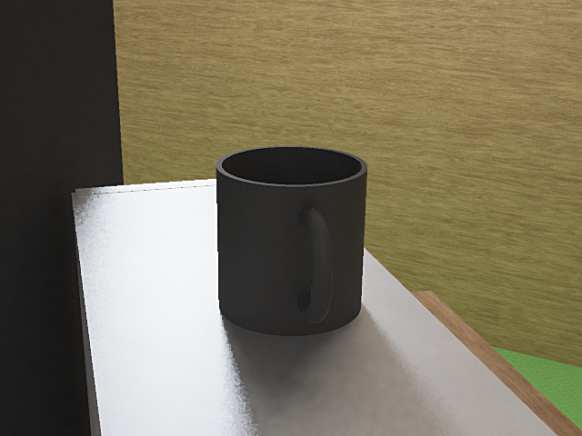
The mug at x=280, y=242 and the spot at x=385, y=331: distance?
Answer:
77mm
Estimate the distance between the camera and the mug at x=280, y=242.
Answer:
404mm
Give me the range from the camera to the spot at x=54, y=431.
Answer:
681mm
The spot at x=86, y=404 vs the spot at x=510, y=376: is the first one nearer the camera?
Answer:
yes
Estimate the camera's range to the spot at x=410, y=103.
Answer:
2886mm
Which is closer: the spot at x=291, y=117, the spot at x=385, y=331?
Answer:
the spot at x=385, y=331
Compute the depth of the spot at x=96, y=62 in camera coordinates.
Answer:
699mm
